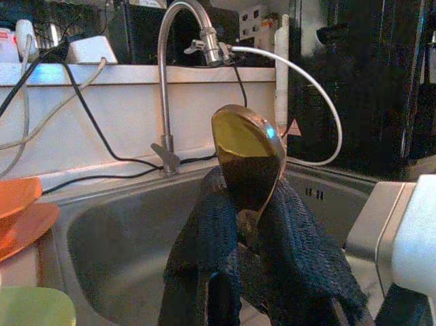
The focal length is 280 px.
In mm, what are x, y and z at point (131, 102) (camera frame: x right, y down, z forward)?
(-189, -128, 583)

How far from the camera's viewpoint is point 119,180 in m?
0.58

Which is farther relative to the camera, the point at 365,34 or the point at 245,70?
the point at 245,70

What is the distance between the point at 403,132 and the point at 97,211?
56.3 cm

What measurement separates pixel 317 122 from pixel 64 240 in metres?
0.54

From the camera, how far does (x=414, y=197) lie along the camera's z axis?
9.3cm

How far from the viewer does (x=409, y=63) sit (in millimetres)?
468

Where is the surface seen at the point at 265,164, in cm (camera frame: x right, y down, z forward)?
(1.2, 0.0, 7.3)

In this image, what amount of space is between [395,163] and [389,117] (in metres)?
0.09

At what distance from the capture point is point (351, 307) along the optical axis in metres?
0.06

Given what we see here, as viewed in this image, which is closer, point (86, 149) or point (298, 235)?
point (298, 235)

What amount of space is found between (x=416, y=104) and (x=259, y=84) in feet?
1.30

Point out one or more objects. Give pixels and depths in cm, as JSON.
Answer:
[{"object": "spoon", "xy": [248, 156], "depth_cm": 7.4}]

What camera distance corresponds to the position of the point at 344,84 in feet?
1.86

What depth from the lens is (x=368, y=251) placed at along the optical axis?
0.10m

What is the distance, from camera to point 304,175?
1.999ft

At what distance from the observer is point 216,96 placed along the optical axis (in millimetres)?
708

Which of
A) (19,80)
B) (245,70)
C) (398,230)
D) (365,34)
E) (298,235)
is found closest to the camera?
(298,235)
